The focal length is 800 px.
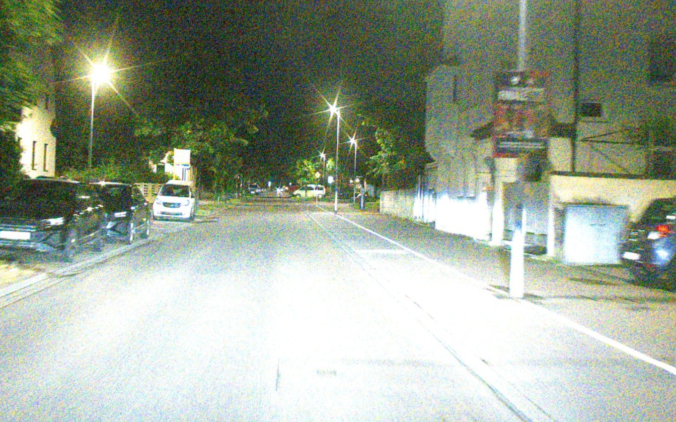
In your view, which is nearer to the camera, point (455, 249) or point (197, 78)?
point (455, 249)

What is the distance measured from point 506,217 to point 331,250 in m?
5.11

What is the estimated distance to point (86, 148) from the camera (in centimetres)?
4705

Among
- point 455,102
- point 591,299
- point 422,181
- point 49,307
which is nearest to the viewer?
point 49,307

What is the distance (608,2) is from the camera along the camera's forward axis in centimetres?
2217

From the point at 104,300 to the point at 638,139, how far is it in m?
13.9

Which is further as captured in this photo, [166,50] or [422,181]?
[166,50]

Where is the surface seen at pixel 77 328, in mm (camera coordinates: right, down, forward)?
(-2754, 1181, 8389)

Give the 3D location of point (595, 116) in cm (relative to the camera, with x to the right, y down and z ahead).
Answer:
(683, -240, 2160)

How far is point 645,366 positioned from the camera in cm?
685

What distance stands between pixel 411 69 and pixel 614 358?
179ft

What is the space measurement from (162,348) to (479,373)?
292cm

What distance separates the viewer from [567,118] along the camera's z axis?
2221cm

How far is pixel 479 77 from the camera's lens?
26.0 metres

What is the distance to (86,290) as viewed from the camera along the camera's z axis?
36.9ft

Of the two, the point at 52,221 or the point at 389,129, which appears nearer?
the point at 52,221

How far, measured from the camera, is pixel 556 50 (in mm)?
22619

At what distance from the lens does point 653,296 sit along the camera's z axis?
1161 cm

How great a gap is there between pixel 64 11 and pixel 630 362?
888cm

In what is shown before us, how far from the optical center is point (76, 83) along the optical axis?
4938 cm

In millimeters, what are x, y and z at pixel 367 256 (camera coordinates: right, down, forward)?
(647, 967, 17829)

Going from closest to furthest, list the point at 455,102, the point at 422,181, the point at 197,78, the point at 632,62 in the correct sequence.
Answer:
the point at 632,62 → the point at 455,102 → the point at 422,181 → the point at 197,78

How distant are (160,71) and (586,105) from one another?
84.6ft
